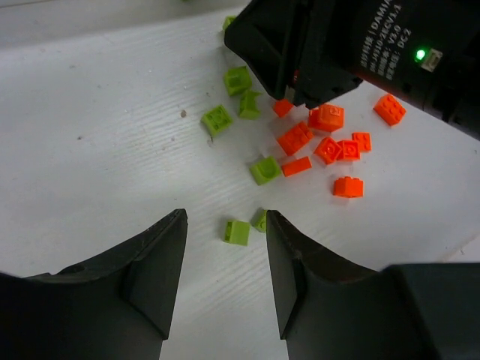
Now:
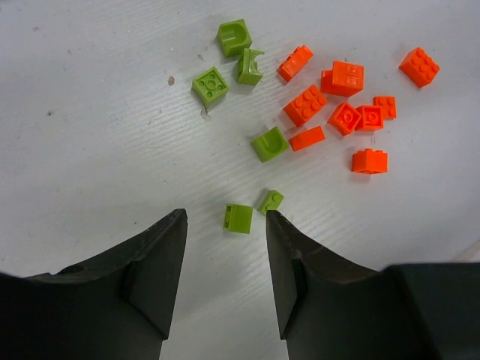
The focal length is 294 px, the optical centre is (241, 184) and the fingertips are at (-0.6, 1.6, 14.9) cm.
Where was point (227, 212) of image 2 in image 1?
[227, 227]
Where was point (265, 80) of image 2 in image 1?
[262, 116]
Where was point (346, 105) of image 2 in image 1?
[329, 139]
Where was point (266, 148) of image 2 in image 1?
[262, 173]
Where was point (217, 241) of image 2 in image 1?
[218, 252]
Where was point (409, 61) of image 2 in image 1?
[381, 104]
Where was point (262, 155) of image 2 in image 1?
[258, 179]
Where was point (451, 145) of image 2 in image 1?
[416, 175]
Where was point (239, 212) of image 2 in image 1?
[238, 227]
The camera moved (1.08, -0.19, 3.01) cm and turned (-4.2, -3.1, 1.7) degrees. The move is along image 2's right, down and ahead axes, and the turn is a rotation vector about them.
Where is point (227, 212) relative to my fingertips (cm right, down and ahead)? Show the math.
In image 1: (227, 227)
Lens distortion: small
Corrected for the turn = (227, 227) rotated by (4.2, 3.1, -1.7) degrees = (244, 205)
Shift in x = 244 - 227 = 17 px
Pixels from centre = 244 - 241 = 3 px
Depth = (focal length * move right - pixels from centre * move ahead) / shift = (294 * 1.08 - 3 * 3.01) / 17 = (317.52 - 9.03) / 17 = 308.49 / 17 = 18.1 cm
Right of the camera = (x - centre x) * depth / focal length = (227 - 241) * 18.1 / 294 = -0.9 cm
Down from the camera = (y - centre y) * depth / focal length = (212 - 184) * 18.1 / 294 = 1.7 cm
Offset = (right, down, depth) - fingertips = (-0.9, 1.7, 18.1) - (-0.6, 1.6, 14.9) = (-0.3, 0.1, 3.2) cm
Would closing now pinch that exact spot? no
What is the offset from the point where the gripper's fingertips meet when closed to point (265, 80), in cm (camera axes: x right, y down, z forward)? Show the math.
In image 1: (262, 116)
Lens distortion: small
Corrected for the turn = (262, 116) rotated by (4.2, 3.1, -1.7) degrees = (276, 92)
Shift in y = 92 - 80 = 12 px
Pixels from centre = 92 - 184 = -92 px
Depth = (focal length * move down - pixels from centre * move ahead) / shift = (294 * (-0.19) - (-92) * 3.01) / 12 = (-55.86 - (-276.92)) / 12 = 221.06 / 12 = 18.4 cm
Right of the camera = (x - centre x) * depth / focal length = (265 - 241) * 18.4 / 294 = 1.5 cm
Down from the camera = (y - centre y) * depth / focal length = (80 - 184) * 18.4 / 294 = -6.5 cm
Offset = (right, down, depth) - fingertips = (1.5, -6.5, 18.4) - (-0.6, 1.6, 14.9) = (2.1, -8.1, 3.5) cm
Would closing now pinch that exact spot? no
